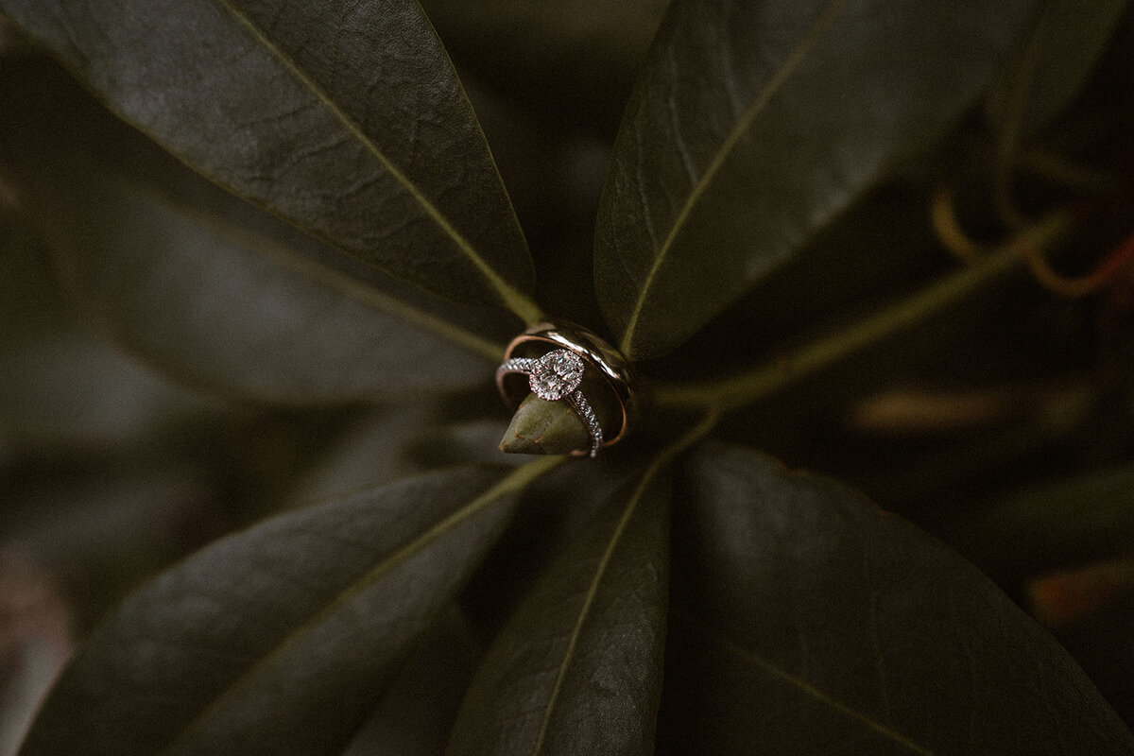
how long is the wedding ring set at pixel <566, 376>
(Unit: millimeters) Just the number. 20
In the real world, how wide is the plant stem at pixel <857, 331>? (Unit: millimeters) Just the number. 4
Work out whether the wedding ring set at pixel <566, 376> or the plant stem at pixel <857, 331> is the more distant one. plant stem
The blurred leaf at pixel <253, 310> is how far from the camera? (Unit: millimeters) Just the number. 173
